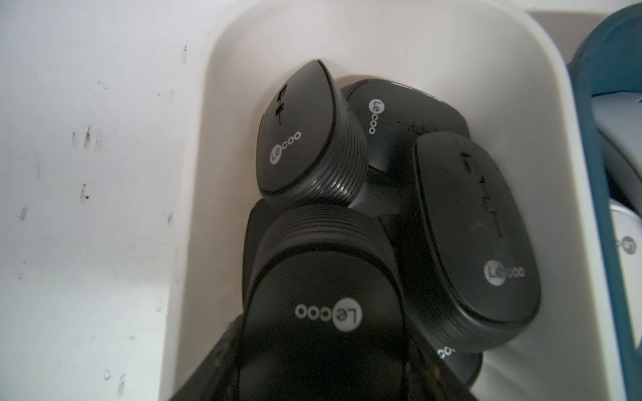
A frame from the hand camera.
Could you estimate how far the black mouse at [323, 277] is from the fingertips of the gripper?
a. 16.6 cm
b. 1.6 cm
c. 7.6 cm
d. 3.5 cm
d
